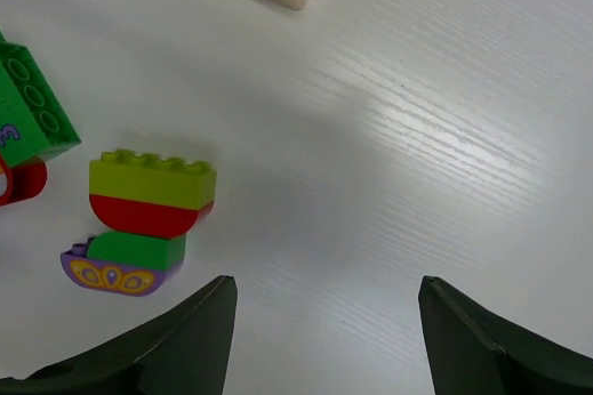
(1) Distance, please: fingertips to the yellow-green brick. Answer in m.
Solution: About 0.159 m.
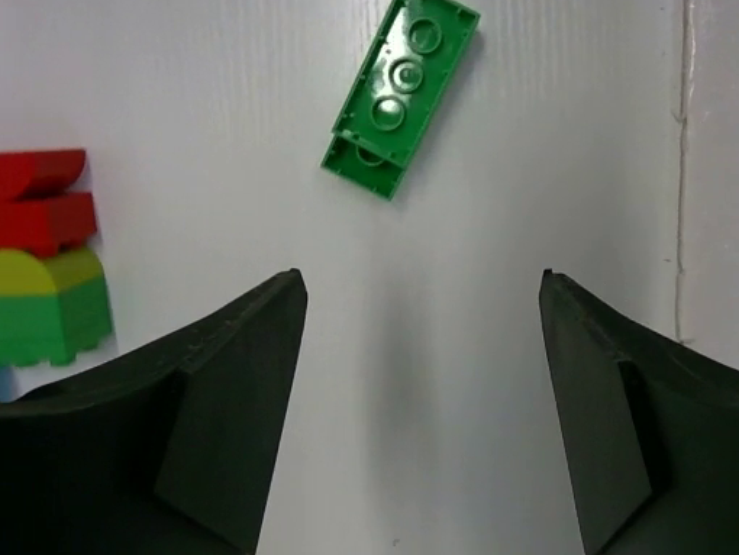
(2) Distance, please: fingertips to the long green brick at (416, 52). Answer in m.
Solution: About 0.103 m.
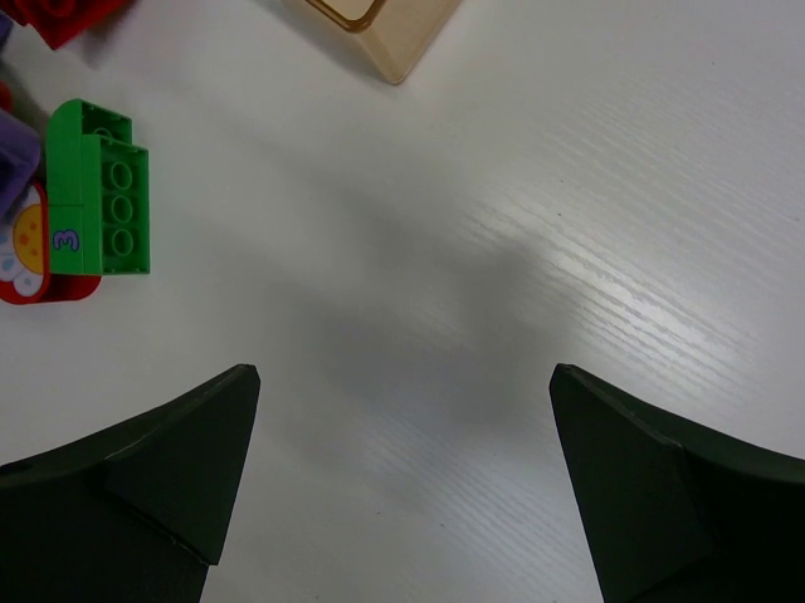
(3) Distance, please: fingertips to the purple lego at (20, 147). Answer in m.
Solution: About 0.204 m.
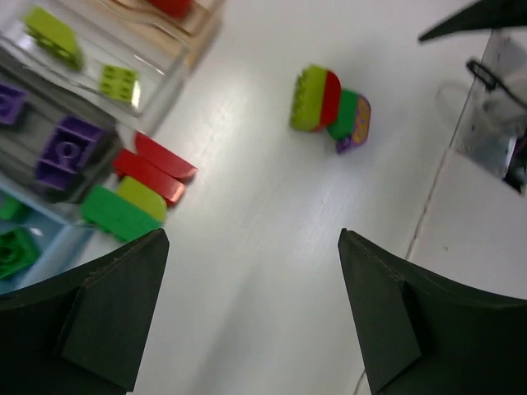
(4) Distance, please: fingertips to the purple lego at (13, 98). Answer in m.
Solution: About 0.264 m.
